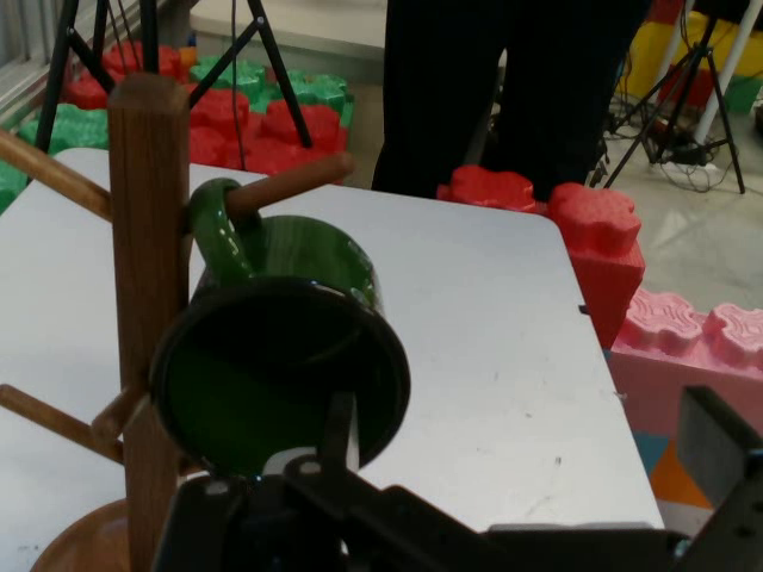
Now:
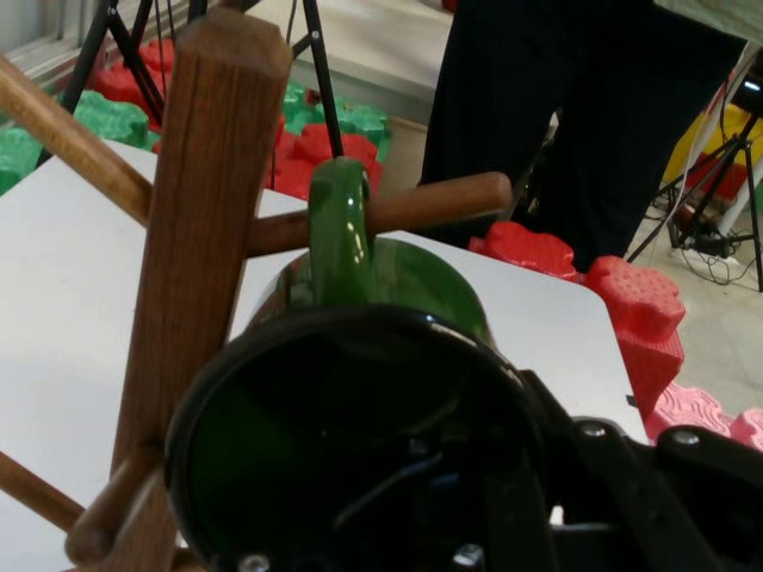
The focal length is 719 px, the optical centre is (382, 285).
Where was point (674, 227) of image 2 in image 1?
[649, 142]
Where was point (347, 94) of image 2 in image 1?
[305, 67]
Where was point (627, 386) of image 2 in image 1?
[579, 298]
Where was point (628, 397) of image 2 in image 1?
[581, 307]
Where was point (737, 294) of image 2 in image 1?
[718, 199]
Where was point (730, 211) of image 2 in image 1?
[703, 118]
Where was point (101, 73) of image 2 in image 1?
[72, 85]
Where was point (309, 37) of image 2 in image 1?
[255, 23]
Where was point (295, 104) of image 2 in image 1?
[257, 84]
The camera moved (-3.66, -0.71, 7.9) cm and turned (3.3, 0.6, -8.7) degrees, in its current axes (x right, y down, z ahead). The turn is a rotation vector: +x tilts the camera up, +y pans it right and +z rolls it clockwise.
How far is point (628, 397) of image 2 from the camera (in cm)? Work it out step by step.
In image 1: (581, 307)
Lens distortion: small
Corrected for the turn = (581, 307) rotated by (-3.3, -0.6, 8.7) degrees = (565, 378)
Parallax in x = 565 - 628 = -63 px
Pixels from centre = 565 - 382 = 183 px
Depth = (focal length · move right - pixels from centre · move ahead) / parallax = (719 · (-3.66) - 183 · 7.9) / (-63) = (-2631.54 - 1445.7) / (-63) = -4077.24 / (-63) = 64.7 cm
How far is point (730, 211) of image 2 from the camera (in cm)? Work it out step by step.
In image 1: (703, 118)
Lens distortion: small
Corrected for the turn = (703, 118) rotated by (-3.3, -0.6, 8.7) degrees = (709, 211)
Parallax in x = 709 - 730 = -21 px
Pixels from centre = 709 - 382 = 327 px
Depth = (focal length · move right - pixels from centre · move ahead) / parallax = (719 · (-3.66) - 327 · 7.9) / (-21) = (-2631.54 - 2583.3) / (-21) = -5214.84 / (-21) = 248.3 cm
